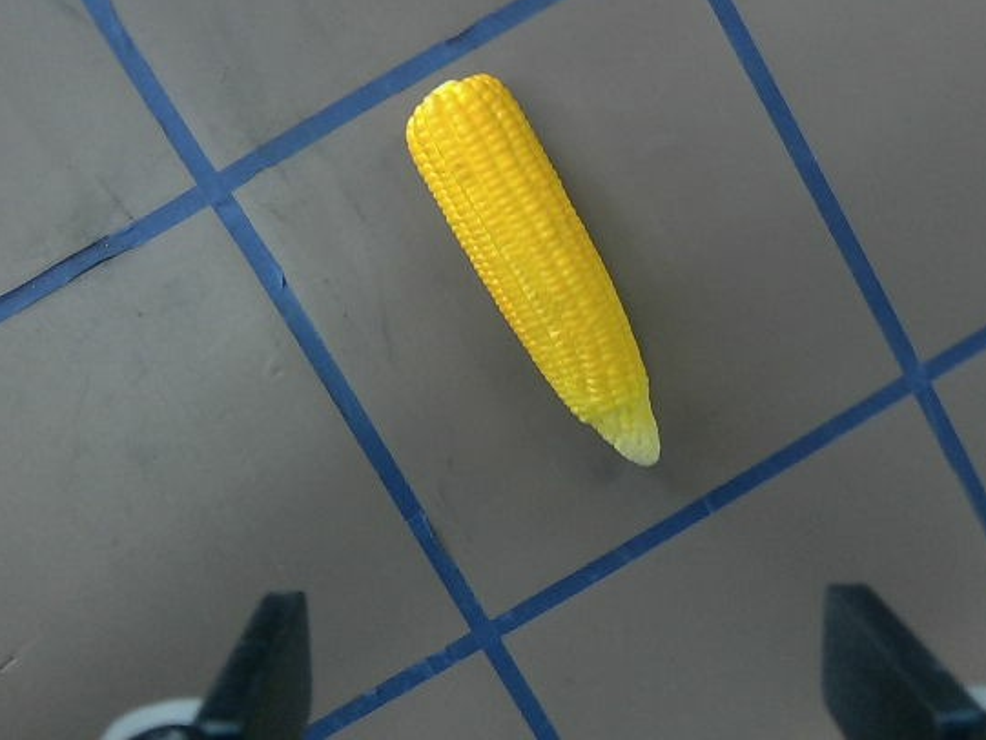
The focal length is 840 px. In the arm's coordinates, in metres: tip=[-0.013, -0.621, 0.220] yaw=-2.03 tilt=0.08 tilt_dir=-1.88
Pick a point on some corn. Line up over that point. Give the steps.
Corn: at (478, 155)
Spot straight below the gripper: (478, 383)
Gap right in the picture ≈ -0.002 m
Gap up in the picture ≈ 0.101 m
Picture right, in the arm's axes = (cos(yaw), sin(yaw)) = (cos(-2.03), sin(-2.03)) = (-0.443, -0.896)
Picture up, in the arm's axes = (-sin(yaw), cos(yaw)) = (0.896, -0.443)
Move = gap right × picture right + gap up × picture up = -0.002 × (-0.443, -0.896) + 0.101 × (0.896, -0.443) = (0.091, -0.043) m
Goal = tip + move = (-0.013, -0.621) + (0.091, -0.043) = (0.078, -0.664) m
Length of the move = √(0.091² + (-0.043)²) = 0.101 m
Lined up before the move (within 0.02 m)? 0.101 ≥ 0.02, so no
